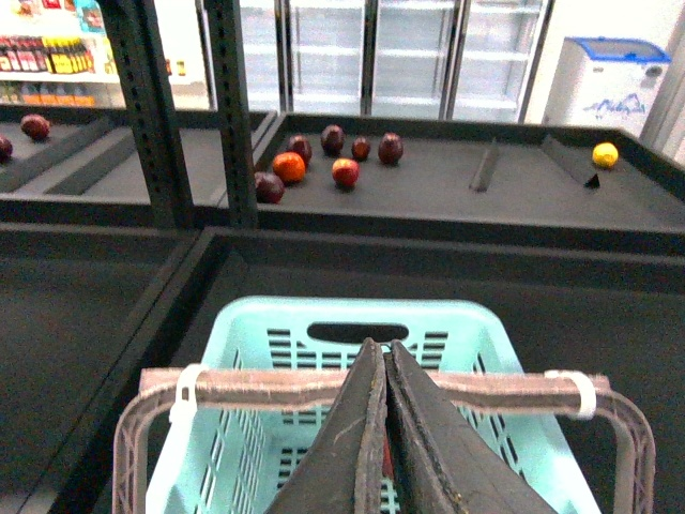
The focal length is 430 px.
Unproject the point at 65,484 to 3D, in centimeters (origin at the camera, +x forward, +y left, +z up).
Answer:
(40.6, 26.5, -21.3)

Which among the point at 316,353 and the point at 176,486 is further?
the point at 316,353

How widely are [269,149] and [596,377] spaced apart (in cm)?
113.9

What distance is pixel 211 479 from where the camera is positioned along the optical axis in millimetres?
349

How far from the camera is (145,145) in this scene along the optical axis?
28.89 inches

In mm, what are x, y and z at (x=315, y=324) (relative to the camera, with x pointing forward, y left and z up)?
(463, 29, -68)

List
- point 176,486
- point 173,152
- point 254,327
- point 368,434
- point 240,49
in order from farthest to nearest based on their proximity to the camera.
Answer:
point 173,152, point 240,49, point 254,327, point 176,486, point 368,434

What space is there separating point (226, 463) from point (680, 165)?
4.678 ft

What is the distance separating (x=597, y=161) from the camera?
4.461 feet

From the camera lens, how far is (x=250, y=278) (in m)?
0.80

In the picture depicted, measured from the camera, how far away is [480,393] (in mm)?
219

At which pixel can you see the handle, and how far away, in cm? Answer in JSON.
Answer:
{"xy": [267, 387], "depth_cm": 21.7}

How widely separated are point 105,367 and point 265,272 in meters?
0.35

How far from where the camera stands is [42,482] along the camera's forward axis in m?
0.41

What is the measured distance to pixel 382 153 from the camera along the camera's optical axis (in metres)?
1.32

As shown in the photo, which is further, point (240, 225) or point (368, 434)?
point (240, 225)

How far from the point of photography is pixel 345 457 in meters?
0.06

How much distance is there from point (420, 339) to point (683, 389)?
1.420ft
